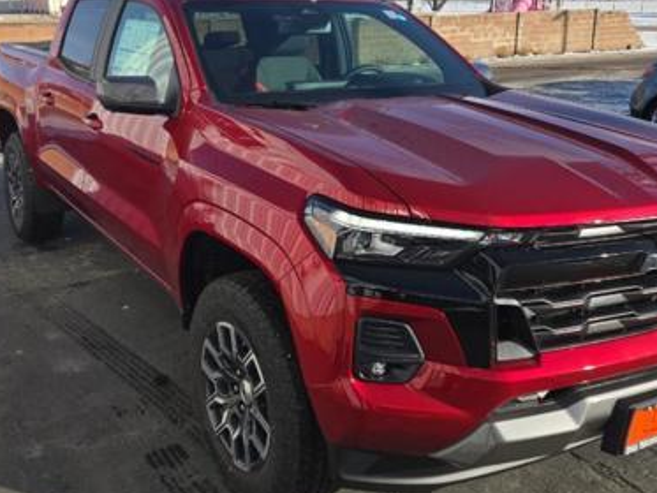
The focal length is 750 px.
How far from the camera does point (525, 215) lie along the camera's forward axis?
2203 mm

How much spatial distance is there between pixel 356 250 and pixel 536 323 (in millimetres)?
541

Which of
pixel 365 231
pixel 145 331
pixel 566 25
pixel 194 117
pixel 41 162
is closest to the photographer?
pixel 365 231

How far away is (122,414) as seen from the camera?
3.37 m

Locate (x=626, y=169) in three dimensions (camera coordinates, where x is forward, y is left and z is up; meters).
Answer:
(2.55, -0.95, 0.25)

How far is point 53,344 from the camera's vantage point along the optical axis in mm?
3999

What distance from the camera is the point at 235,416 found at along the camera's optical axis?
2.80 m

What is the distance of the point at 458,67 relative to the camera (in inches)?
154

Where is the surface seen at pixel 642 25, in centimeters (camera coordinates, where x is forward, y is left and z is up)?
(4359, -1729, 1238)

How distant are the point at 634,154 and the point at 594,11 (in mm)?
29474

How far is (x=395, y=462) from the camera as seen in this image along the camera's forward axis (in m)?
2.27

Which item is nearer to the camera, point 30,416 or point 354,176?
point 354,176

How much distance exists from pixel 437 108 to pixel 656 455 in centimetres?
169

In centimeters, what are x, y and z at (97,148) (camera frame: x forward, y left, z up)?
(392, 125, 53)

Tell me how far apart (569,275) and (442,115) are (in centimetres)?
99

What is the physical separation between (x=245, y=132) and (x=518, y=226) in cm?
104

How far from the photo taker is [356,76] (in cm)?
352

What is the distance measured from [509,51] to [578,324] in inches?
1038

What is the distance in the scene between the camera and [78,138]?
13.8ft

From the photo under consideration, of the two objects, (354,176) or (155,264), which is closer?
(354,176)

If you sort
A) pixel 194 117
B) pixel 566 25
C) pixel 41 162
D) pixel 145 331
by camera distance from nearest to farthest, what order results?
pixel 194 117 < pixel 145 331 < pixel 41 162 < pixel 566 25

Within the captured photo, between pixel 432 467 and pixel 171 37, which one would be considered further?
pixel 171 37

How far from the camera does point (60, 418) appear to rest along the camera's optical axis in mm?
3303
